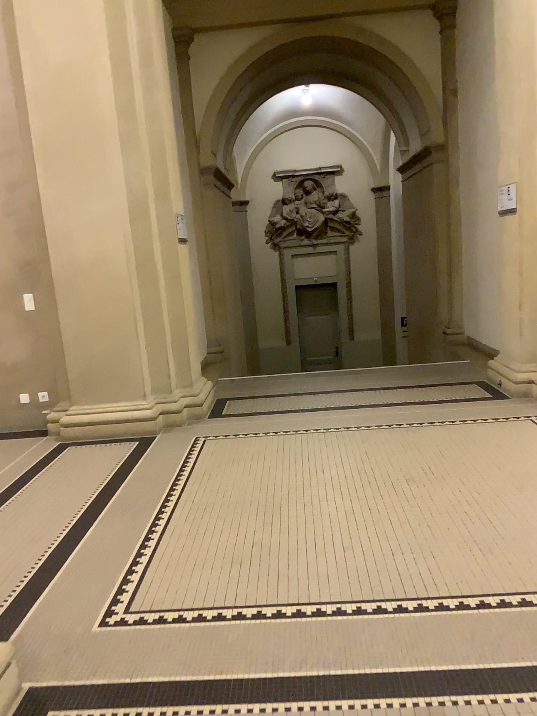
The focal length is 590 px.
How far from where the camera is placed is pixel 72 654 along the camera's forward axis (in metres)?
2.22

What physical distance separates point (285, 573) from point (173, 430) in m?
2.45

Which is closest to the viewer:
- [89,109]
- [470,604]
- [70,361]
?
[470,604]

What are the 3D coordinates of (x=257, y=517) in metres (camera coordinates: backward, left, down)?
(-3.26, 0.05, 0.92)

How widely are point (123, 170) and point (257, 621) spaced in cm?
371

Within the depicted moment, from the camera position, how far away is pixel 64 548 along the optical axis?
3.07m

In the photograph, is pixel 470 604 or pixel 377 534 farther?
pixel 377 534

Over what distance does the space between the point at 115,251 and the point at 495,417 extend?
3290 millimetres

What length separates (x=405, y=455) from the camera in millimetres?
3998

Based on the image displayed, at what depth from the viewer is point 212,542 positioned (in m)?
3.01

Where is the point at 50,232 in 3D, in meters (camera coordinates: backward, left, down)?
(-4.80, 1.76, -0.95)

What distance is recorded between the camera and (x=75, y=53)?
455 centimetres

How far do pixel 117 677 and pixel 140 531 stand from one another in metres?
1.14

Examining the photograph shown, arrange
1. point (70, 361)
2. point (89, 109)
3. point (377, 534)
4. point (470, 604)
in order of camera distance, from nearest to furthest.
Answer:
point (470, 604)
point (377, 534)
point (89, 109)
point (70, 361)

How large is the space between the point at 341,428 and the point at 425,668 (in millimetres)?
2729

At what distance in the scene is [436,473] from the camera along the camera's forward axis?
3658 mm

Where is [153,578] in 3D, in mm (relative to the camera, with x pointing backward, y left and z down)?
(-2715, 519, 1046)

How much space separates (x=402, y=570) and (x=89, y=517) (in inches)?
71.1

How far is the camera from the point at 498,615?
225 cm

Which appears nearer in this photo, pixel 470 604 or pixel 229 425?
pixel 470 604

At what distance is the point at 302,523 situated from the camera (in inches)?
124

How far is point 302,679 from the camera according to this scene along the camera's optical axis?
2016 millimetres
